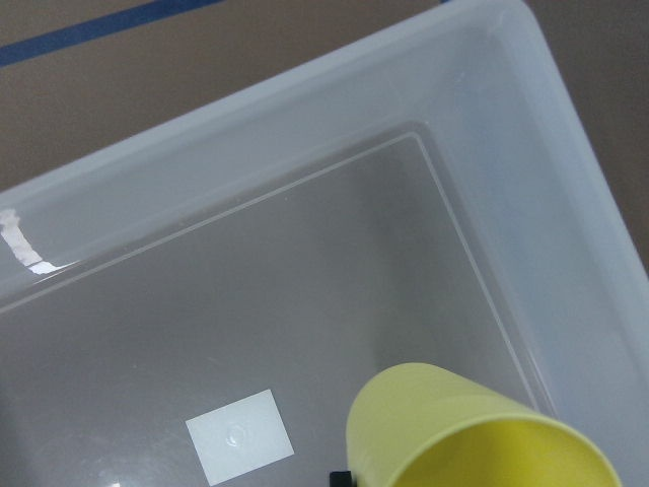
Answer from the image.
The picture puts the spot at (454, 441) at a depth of 20 centimetres.
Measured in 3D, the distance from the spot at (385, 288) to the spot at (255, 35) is 15 centimetres.
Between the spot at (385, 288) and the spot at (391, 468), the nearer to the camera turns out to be the spot at (391, 468).
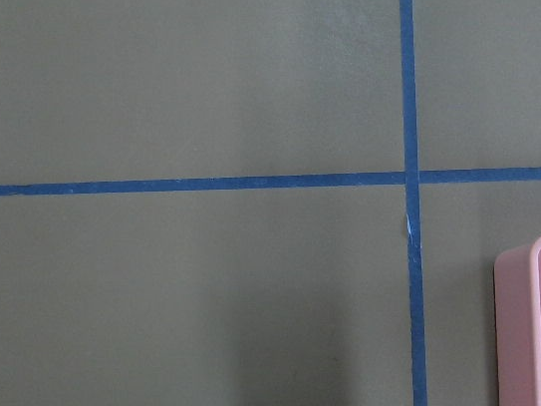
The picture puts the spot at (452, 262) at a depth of 34 centimetres.
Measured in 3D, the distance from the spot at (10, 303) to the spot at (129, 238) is 12 centimetres.
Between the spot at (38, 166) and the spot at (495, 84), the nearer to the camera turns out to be the spot at (495, 84).
